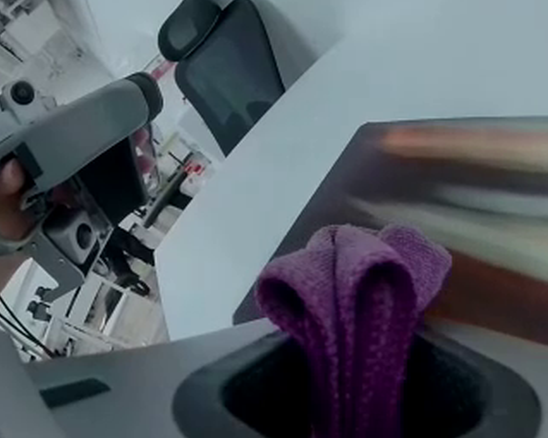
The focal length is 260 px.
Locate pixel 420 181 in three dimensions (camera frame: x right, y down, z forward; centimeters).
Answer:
(8.9, -2.2, 14.2)

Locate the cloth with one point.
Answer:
(346, 298)

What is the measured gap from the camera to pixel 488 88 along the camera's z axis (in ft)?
0.45

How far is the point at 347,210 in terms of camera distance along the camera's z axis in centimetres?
17.8

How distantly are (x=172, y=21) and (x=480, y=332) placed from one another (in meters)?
1.09

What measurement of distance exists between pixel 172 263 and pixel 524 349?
0.39 m

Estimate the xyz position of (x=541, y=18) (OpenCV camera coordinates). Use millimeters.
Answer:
(247, -200, 115)

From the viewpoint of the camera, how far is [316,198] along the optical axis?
0.698 ft

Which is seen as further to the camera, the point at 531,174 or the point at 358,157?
the point at 358,157

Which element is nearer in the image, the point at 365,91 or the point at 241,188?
the point at 365,91

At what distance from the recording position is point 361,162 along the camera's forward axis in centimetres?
19.4

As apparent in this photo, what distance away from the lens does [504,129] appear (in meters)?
0.11

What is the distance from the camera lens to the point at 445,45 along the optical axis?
0.20 metres

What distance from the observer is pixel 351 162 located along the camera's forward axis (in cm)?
20.5

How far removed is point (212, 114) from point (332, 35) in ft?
1.92

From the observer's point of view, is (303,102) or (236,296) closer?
(236,296)

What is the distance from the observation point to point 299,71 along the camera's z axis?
0.72 m

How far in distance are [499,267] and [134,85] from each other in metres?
0.19
